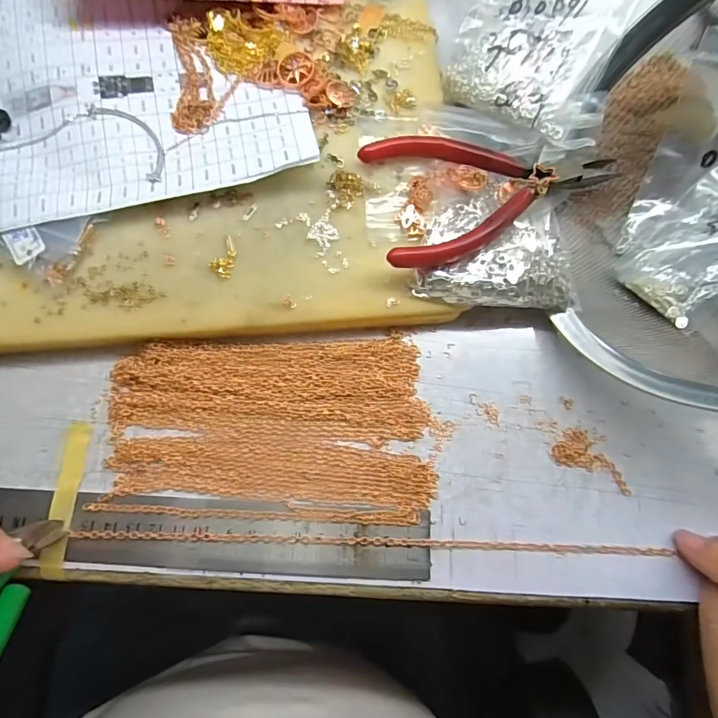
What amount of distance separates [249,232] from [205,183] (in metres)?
0.031

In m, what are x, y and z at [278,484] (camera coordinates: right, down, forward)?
(-0.037, 0.057, 0.196)

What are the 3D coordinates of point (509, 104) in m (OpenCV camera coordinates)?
(0.077, -0.129, 0.218)

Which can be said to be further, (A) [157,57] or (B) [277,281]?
(A) [157,57]

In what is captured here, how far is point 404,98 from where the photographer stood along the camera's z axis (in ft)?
0.758

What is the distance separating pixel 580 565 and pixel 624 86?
0.811 feet

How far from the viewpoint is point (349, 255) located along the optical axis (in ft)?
0.683

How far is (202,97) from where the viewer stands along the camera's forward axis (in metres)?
0.226

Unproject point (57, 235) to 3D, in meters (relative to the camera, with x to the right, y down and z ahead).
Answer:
(-0.142, -0.058, 0.202)

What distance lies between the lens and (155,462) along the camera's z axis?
0.197 metres

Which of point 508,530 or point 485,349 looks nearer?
point 508,530

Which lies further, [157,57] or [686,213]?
[157,57]

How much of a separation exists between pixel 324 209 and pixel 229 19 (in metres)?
0.124

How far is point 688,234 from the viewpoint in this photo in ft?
0.675

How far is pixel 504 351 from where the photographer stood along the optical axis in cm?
21.3

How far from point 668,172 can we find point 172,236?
0.249 m

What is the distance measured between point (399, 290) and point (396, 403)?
0.053 metres

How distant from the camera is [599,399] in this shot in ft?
0.682

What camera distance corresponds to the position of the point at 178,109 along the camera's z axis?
0.223m

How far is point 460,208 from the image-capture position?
207 mm

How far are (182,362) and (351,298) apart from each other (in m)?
0.087
